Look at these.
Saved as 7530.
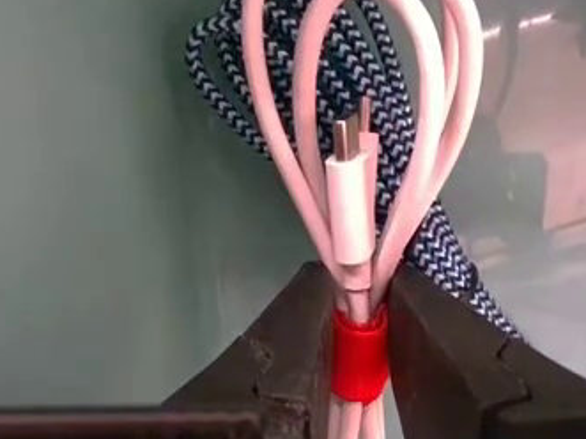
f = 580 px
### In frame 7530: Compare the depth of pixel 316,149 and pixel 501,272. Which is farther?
Pixel 501,272

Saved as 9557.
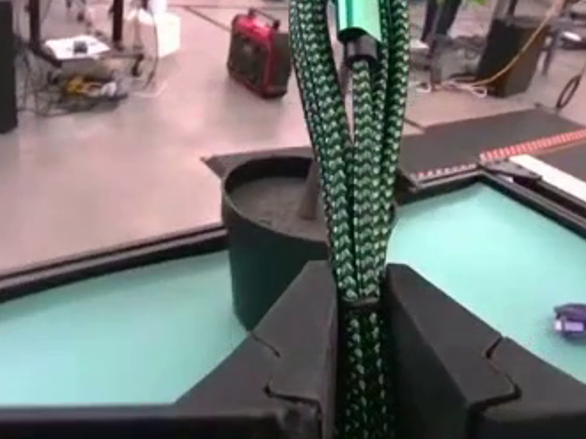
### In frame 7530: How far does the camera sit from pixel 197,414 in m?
~0.036 metres

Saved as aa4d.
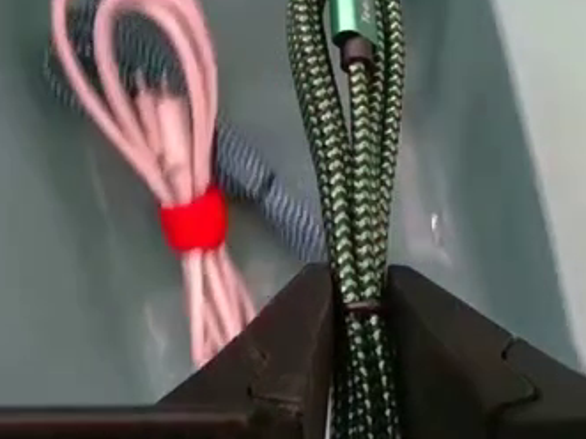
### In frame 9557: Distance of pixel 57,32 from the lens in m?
~3.598 metres

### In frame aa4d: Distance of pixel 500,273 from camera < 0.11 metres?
No

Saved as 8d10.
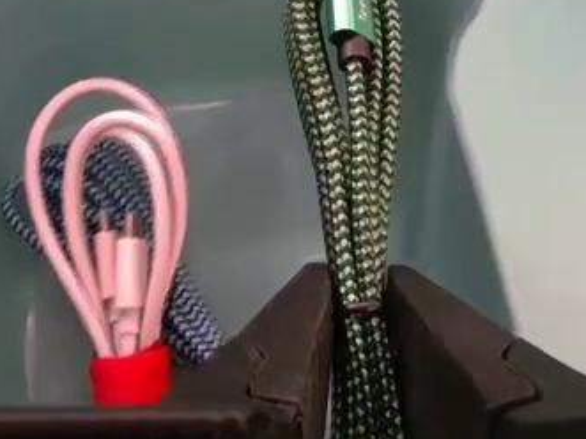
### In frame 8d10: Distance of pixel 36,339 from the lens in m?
~0.180 metres

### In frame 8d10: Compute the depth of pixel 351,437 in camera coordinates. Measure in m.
~0.091 metres

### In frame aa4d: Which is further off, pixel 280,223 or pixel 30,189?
Pixel 280,223

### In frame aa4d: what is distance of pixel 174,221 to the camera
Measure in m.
~0.172 metres

